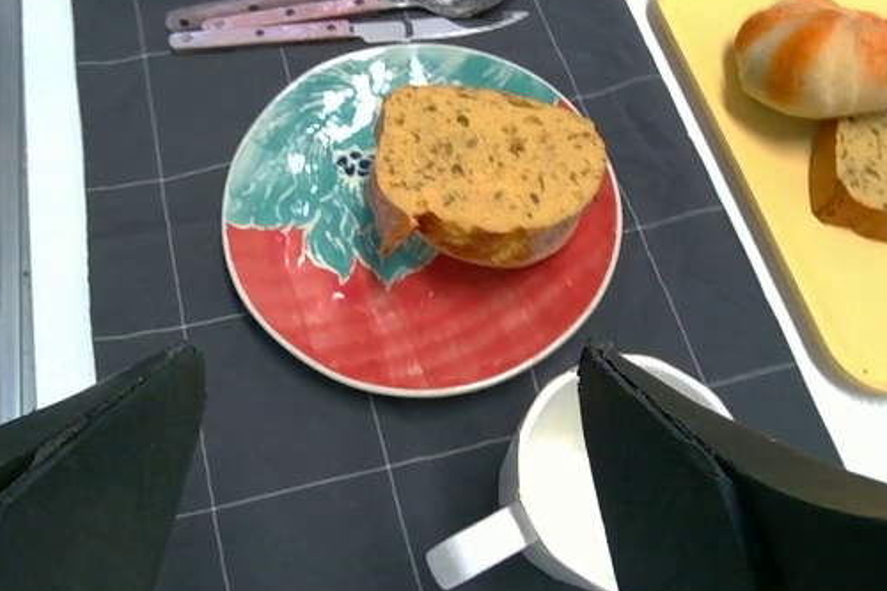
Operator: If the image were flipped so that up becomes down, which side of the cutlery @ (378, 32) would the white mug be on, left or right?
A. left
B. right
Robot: B. right
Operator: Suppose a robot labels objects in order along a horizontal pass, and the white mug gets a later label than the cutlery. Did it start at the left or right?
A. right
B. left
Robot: B. left
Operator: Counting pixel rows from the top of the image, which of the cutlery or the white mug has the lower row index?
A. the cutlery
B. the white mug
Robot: A. the cutlery
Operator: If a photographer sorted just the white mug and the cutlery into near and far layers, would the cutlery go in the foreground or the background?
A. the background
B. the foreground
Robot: A. the background
